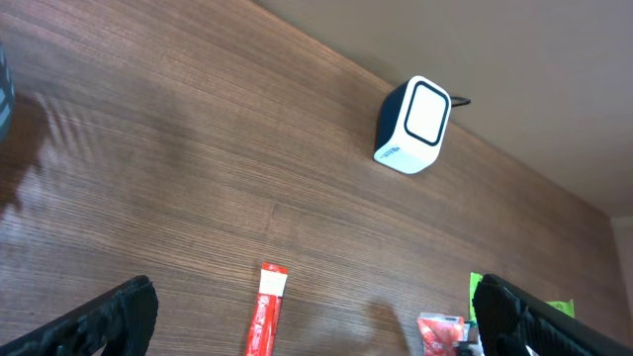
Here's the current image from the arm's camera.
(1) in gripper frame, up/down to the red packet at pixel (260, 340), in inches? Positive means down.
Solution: 9.1
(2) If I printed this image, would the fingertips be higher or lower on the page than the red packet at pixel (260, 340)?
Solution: higher
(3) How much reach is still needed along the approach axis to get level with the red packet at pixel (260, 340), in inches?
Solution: 6.2
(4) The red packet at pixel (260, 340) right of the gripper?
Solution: no
